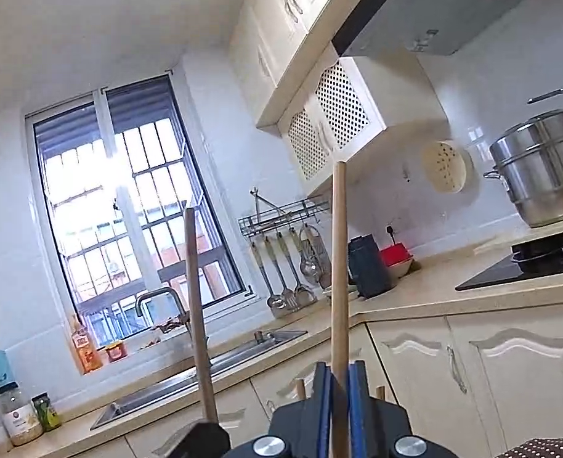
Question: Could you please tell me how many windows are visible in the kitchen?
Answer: One window

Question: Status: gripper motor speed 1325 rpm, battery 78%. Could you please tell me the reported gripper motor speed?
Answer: The gripper motor speed is 1325 rpm.

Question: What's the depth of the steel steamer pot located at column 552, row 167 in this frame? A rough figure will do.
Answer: 0.7m

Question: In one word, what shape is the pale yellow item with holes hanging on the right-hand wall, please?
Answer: Round

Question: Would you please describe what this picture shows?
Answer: A tilted view of a bright kitchen with cream cabinets, a barred window above a sink, hanging utensils and a large steel pot on the right, with parts of a gripper and upright wooden sticks in the foreground.

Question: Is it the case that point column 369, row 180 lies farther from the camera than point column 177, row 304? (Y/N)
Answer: Y

